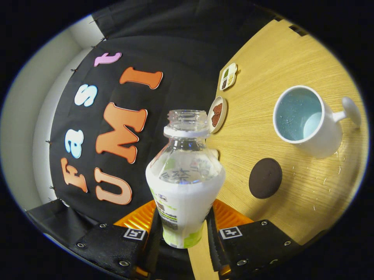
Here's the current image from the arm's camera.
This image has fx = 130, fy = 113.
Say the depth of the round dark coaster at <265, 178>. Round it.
The depth is 0.22 meters.
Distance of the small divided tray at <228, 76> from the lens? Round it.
It's about 0.61 meters away.
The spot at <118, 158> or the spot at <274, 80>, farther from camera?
That would be the spot at <118, 158>.
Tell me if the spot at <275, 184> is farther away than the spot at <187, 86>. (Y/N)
N
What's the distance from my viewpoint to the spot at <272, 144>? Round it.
Roughly 0.26 meters from the viewpoint.
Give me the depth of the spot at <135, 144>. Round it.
I'd estimate 0.72 meters.
